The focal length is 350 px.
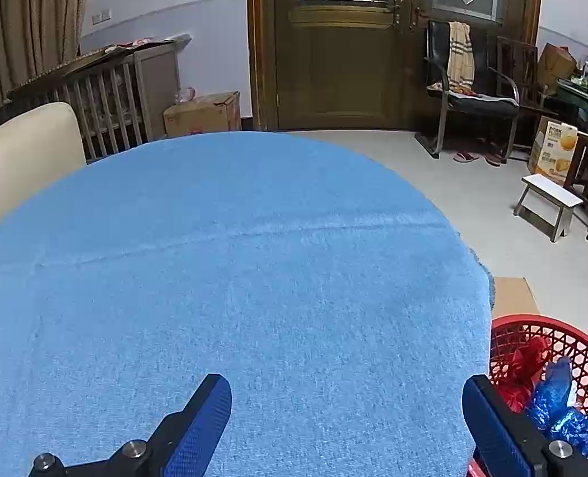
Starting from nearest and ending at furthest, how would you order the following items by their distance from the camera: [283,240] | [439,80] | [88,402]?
[88,402] → [283,240] → [439,80]

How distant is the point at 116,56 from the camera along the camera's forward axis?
1644 mm

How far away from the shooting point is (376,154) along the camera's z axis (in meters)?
2.22

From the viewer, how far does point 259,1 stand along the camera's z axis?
2058mm

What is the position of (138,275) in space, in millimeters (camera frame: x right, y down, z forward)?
(-169, 35, 345)

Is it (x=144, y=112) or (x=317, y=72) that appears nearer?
(x=144, y=112)

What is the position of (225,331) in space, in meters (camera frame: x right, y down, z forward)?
(-0.057, 0.075, 0.273)

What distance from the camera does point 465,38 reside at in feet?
6.57

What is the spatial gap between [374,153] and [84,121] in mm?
1947

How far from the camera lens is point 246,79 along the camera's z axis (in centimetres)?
241.1

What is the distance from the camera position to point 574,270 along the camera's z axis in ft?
3.84

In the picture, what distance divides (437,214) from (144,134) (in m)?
2.07

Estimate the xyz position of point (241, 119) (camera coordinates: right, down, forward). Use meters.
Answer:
(-0.429, -0.941, 2.597)

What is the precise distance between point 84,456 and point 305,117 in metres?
2.70

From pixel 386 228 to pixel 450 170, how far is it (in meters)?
1.89

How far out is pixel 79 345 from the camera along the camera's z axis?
0.881 ft

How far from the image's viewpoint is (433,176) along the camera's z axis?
1.92 metres

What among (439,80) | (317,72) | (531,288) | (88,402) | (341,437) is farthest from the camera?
(317,72)

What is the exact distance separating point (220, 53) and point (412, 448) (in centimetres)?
268.8

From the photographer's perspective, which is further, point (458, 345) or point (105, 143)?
point (105, 143)

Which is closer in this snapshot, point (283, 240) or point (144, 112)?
point (283, 240)

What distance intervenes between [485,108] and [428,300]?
2.10m

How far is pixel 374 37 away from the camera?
2.23 metres
